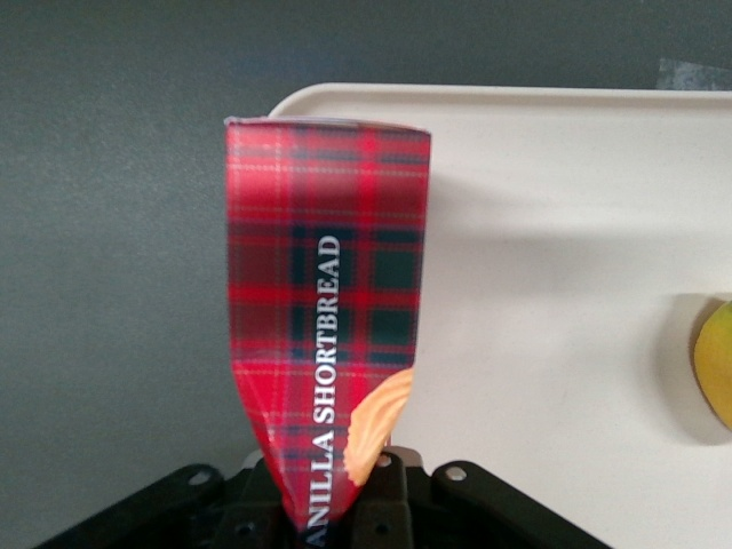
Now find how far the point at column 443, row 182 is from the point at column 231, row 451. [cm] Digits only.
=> 16.2
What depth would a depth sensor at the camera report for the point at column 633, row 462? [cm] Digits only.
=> 22.6
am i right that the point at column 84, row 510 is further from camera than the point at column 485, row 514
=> Yes.
